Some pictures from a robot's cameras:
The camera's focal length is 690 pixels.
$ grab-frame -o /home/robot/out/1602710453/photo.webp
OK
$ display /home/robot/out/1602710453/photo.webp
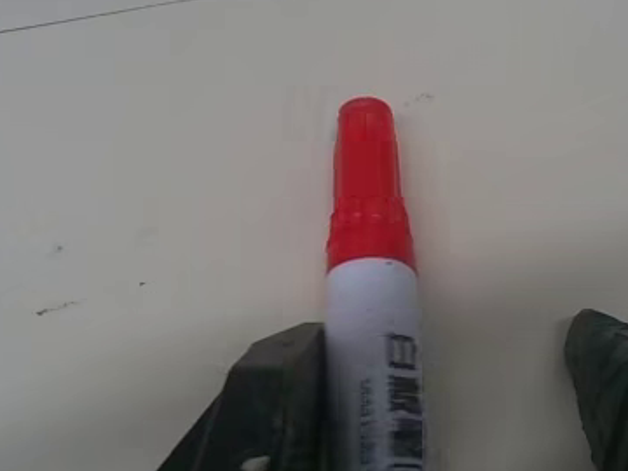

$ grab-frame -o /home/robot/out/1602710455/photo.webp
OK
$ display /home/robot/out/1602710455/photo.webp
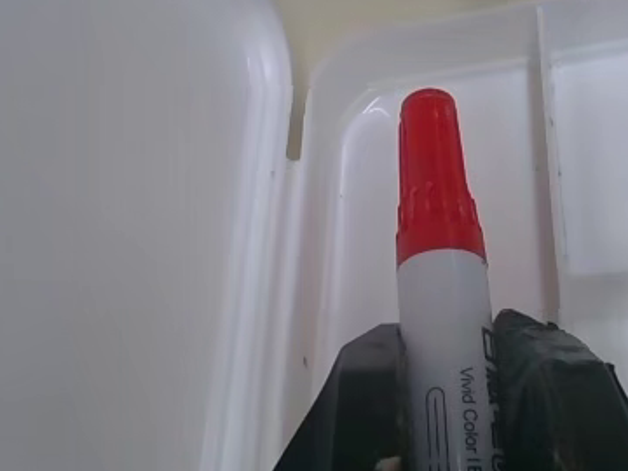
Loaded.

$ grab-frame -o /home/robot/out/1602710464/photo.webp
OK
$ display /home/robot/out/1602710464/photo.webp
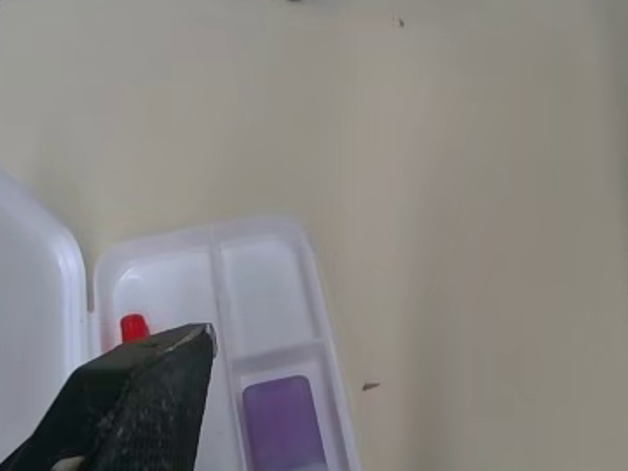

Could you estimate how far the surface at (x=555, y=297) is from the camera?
278 mm
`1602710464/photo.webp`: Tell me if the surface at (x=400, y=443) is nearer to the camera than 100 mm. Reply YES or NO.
NO
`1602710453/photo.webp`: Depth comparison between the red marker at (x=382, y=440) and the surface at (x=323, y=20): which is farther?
the surface at (x=323, y=20)
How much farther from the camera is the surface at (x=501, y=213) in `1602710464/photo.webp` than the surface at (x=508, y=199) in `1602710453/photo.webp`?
183 mm
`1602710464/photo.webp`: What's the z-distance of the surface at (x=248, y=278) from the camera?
291 mm
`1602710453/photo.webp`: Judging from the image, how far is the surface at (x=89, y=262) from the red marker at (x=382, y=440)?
63 mm
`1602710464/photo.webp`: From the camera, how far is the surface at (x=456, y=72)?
350 mm
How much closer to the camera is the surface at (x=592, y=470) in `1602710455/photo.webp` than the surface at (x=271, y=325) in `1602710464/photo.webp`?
219 mm
